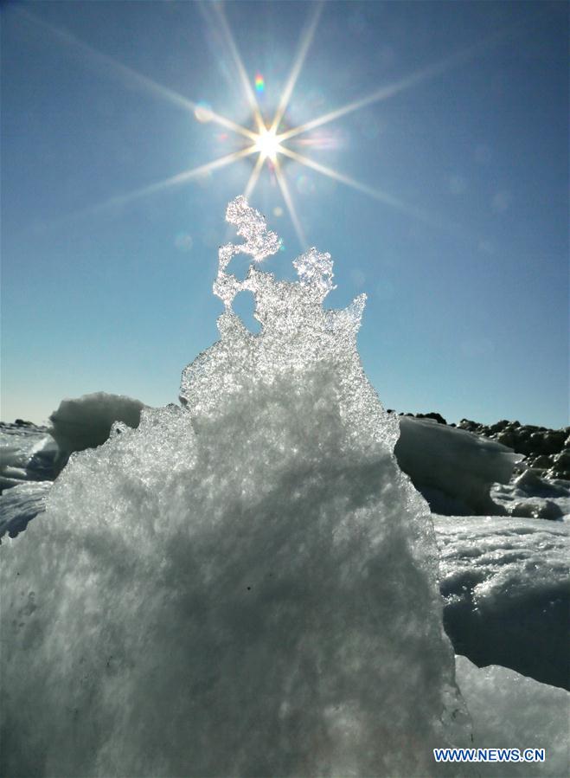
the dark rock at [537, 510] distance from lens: 9.3 feet
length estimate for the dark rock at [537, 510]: 0.6 feet
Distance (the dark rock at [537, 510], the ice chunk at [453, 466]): 1.4 feet
